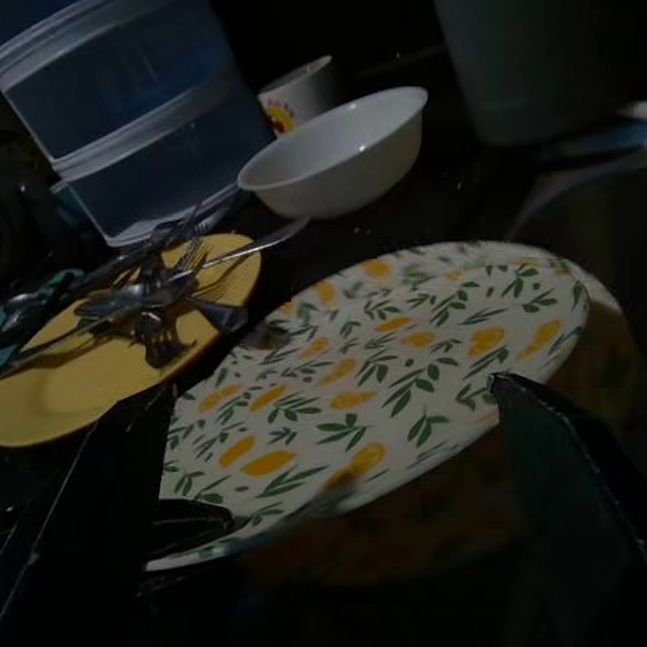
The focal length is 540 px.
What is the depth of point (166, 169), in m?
0.55
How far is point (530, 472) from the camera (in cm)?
9.3
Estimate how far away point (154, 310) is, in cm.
35.9
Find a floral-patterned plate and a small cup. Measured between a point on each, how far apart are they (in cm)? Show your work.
Floral-patterned plate: at (374, 394), depth ≈ 21.1 cm
Small cup: at (305, 93), depth ≈ 51.1 cm
Offset across the image ≈ 24.0 cm
Depth offset = 51.1 - 21.1 = 30.0 cm
Total distance = sqrt(offset across the image^2 + depth offset^2) = sqrt(24.0^2 + 30.0^2) = 38.4 cm
